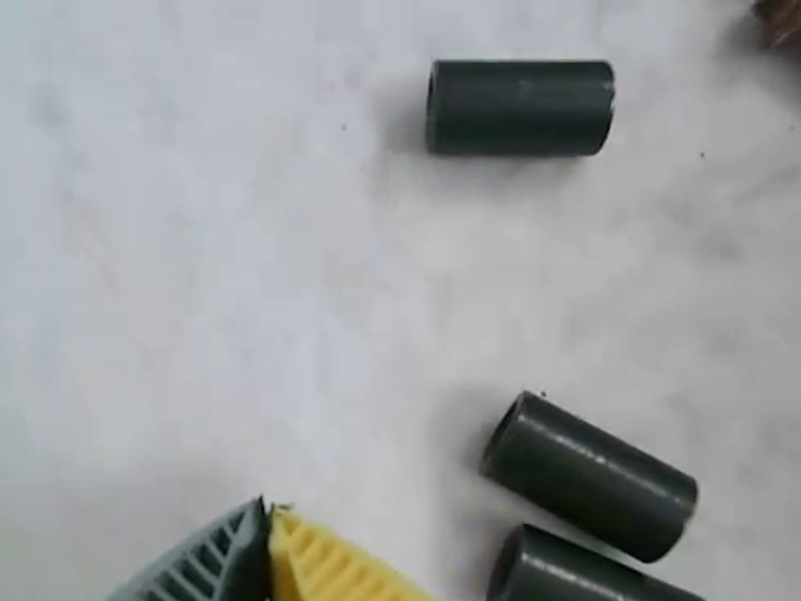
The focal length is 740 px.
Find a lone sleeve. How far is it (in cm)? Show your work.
Location: (520, 108)
Edge pixels: (426, 108), (613, 108)
Size in pixels = 613 - 426 = 187 px
Actual size: about 3.6 cm
Distance from the camera = focal length * actual size / size in pixels = 740 * 3.6 / 187 = 14.2 cm
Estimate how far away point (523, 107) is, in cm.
14.6
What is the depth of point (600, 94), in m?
0.14
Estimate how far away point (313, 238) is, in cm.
15.7
